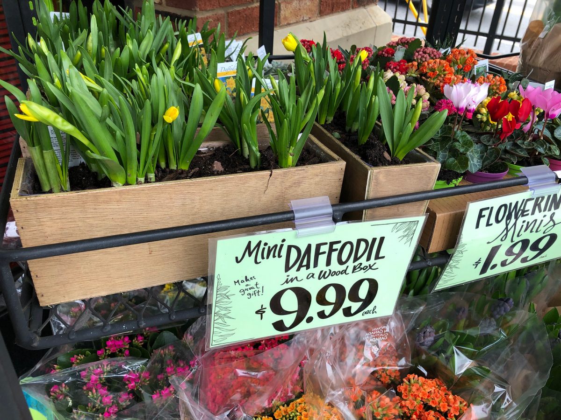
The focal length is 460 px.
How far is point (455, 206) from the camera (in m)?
0.788
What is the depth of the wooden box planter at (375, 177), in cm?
69.7
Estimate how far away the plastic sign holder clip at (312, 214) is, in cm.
59.2
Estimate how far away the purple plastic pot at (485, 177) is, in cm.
90.0
